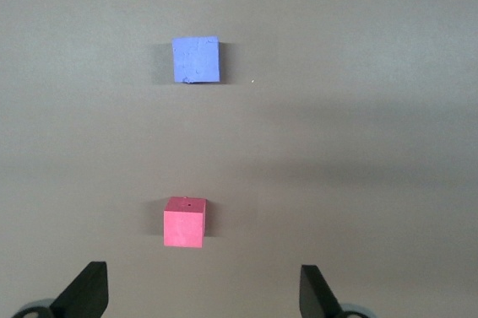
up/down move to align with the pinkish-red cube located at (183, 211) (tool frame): 4.6 centimetres down
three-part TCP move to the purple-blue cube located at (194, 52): 3.1 centimetres left / 18.1 centimetres up / 29.2 centimetres forward
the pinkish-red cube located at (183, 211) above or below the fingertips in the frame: above
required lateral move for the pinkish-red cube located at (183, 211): left
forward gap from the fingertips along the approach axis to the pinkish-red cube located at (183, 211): 33.2 centimetres
